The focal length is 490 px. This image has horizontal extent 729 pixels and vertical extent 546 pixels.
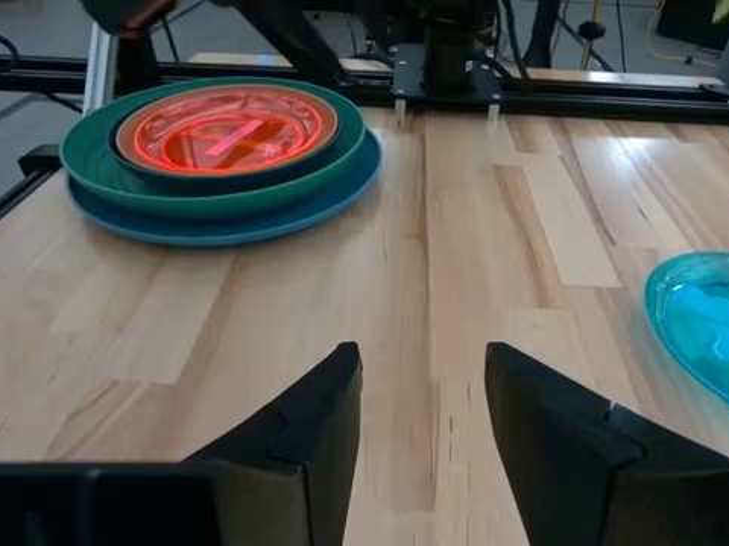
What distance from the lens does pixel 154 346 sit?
11.58 inches

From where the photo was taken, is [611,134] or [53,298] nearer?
[53,298]

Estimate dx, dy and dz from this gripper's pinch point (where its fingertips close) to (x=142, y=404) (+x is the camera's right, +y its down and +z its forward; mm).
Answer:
(-132, 50, 154)

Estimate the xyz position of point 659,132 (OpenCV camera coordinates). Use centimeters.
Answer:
(33.3, -15.8, 53.9)

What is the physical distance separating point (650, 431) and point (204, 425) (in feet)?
0.75

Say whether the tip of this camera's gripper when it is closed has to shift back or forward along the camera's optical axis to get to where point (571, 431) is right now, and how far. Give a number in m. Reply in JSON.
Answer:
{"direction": "back", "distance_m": 0.041}

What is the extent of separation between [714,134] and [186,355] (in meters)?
0.60

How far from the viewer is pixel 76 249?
1.200ft

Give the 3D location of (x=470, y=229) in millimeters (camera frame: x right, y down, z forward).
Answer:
(84, -34, 389)

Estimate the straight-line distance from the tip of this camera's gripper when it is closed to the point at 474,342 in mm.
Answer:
196

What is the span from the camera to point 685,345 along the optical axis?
29.1cm

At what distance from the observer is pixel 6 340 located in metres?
0.30

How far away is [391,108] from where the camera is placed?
58.0cm

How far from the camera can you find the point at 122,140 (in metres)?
0.41

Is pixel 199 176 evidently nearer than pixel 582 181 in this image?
Yes

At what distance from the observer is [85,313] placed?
0.32 meters

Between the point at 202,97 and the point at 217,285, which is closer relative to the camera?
the point at 217,285

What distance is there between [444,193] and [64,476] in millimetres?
416

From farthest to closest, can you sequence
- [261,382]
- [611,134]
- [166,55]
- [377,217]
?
1. [166,55]
2. [611,134]
3. [377,217]
4. [261,382]

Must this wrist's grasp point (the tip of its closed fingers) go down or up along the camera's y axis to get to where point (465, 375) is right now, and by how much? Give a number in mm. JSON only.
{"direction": "down", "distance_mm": 39}

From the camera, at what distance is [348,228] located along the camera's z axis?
38.9 centimetres

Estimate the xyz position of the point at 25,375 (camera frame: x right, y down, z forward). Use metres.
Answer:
(-0.187, 0.056, 0.277)

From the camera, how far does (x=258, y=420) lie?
0.225 feet

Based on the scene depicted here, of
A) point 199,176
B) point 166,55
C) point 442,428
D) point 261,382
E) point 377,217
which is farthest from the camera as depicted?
point 166,55

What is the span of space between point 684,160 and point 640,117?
10.0cm

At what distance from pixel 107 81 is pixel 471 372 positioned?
0.48 meters

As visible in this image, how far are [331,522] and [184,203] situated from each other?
0.30m
